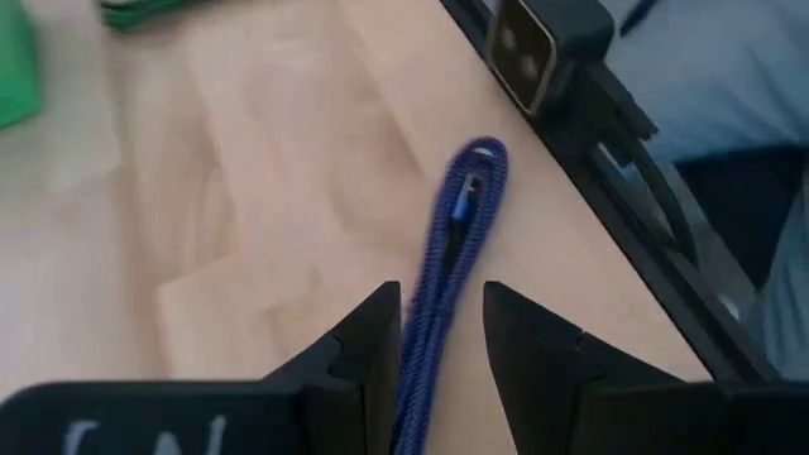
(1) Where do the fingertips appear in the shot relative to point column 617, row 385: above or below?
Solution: Above
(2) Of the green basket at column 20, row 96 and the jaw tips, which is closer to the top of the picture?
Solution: The green basket at column 20, row 96
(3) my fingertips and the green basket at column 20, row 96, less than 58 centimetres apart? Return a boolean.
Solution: True
